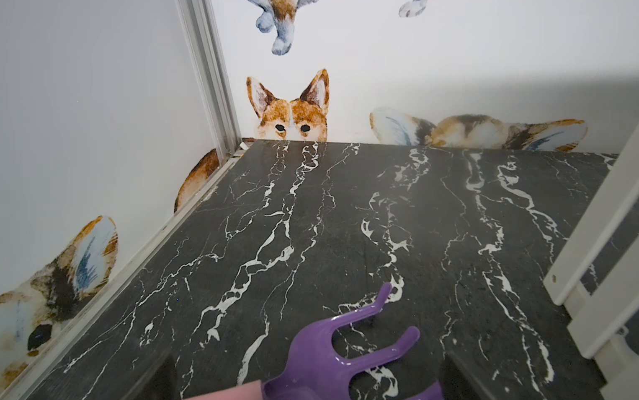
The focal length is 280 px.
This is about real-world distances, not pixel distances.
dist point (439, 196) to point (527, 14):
231 millimetres
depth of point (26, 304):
237 millimetres
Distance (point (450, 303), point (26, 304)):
366 millimetres
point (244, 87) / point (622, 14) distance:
489 millimetres
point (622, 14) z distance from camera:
334 millimetres
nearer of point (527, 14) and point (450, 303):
point (450, 303)
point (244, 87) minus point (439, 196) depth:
139 millimetres
